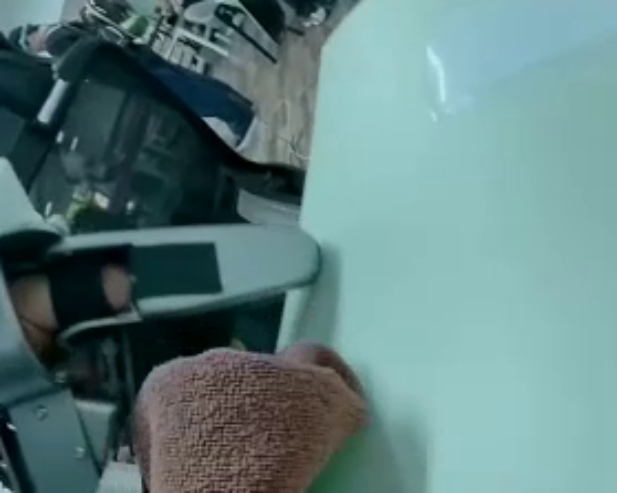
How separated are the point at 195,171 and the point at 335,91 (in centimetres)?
53.4

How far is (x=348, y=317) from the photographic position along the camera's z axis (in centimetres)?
12.5

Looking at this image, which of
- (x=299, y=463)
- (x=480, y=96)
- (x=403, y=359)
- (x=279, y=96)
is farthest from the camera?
(x=279, y=96)

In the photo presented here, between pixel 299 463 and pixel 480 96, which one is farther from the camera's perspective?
pixel 480 96

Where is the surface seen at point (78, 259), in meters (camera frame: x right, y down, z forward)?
(-0.079, 0.000, 0.101)

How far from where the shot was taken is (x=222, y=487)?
0.06 m

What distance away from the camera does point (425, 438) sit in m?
0.08

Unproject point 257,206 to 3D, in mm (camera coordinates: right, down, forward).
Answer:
(-98, -81, 683)

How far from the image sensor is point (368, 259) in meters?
0.13

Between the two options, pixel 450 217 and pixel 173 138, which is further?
pixel 173 138

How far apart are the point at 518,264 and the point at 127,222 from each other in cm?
55.6

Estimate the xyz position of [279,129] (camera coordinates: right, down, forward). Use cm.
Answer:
(-16.7, -77.6, 229.9)

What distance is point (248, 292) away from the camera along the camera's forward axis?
0.393ft

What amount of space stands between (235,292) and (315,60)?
2.47 metres

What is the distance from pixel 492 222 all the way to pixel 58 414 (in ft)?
0.49

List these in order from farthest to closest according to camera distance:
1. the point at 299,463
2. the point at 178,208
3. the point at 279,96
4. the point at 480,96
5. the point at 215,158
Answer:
1. the point at 279,96
2. the point at 215,158
3. the point at 178,208
4. the point at 480,96
5. the point at 299,463

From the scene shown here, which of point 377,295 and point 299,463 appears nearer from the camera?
point 299,463

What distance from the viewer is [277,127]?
2.33 meters

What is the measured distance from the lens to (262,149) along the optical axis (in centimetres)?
239.9

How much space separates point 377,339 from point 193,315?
0.208 feet

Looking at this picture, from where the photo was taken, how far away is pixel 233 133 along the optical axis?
2.71m

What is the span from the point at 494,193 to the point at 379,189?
47mm

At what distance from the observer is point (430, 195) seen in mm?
120
